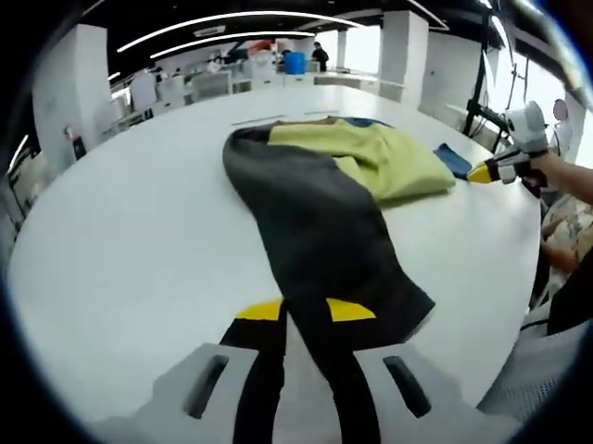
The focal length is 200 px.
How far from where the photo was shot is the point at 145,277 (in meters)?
0.127

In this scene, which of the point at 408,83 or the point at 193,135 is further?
the point at 408,83

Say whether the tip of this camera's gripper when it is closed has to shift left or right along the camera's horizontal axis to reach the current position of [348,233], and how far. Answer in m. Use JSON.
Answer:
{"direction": "right", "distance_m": 0.033}

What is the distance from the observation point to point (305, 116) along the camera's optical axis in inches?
16.98

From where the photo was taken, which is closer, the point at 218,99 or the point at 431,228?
the point at 431,228

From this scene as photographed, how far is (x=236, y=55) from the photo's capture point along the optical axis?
380.0 cm

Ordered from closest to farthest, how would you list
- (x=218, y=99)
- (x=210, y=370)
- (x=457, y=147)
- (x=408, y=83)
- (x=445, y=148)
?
(x=210, y=370) < (x=445, y=148) < (x=457, y=147) < (x=218, y=99) < (x=408, y=83)

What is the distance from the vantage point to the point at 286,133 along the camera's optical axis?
29.4 cm

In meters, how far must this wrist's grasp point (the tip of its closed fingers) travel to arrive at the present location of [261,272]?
0.034

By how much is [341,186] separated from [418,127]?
1.514ft

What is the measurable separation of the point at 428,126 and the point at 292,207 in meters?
0.572

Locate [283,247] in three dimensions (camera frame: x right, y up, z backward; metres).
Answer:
(-0.015, -0.021, -0.142)

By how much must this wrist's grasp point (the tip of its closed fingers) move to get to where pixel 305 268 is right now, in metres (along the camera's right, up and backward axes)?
(0.003, 0.017, -0.003)

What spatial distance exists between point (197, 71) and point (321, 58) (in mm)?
3575

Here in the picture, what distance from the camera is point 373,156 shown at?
0.768 feet

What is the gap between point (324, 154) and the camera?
0.770 feet

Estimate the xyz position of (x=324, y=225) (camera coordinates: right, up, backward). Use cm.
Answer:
(1.4, -0.5, -13.7)

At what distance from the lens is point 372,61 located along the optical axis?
135.61 inches

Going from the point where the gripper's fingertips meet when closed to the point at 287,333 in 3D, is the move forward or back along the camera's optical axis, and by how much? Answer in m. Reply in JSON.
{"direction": "back", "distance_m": 0.022}

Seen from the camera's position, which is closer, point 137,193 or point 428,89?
point 137,193

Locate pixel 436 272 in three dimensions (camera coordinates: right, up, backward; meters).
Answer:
(0.111, -0.046, -0.133)

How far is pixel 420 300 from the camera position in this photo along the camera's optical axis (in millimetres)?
106

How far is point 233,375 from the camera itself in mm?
48

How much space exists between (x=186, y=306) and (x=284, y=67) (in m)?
2.820

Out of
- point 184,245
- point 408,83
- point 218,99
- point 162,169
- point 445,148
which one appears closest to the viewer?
point 184,245

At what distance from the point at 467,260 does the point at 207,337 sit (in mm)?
228

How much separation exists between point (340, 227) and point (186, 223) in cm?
15.0
